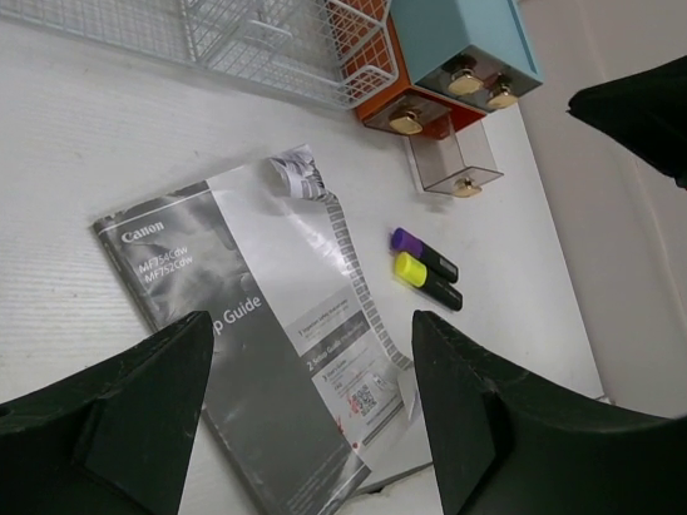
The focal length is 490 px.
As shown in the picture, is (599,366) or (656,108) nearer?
(656,108)

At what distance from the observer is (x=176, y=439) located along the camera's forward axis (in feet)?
0.376

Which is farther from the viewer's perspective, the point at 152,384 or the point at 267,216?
the point at 267,216

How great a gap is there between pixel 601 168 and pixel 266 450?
74.5cm

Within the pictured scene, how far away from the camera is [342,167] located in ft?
1.658

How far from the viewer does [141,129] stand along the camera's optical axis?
0.356 metres

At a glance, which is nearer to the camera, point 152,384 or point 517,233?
point 152,384

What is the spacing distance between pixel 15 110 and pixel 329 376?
0.282 metres

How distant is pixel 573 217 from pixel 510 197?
162 mm

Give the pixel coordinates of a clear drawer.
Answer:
(456, 161)

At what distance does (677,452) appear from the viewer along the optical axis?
0.042 meters

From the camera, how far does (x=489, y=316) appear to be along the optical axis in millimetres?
614

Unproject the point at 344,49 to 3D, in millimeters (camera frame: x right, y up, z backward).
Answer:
(1, 235, -557)

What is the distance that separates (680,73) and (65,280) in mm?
378

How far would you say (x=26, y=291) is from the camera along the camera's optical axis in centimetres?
27.2

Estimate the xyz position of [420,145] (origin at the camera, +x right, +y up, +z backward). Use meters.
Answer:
(0.097, 0.141, -0.626)

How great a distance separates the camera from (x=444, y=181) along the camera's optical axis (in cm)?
61.7

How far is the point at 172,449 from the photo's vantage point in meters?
0.112
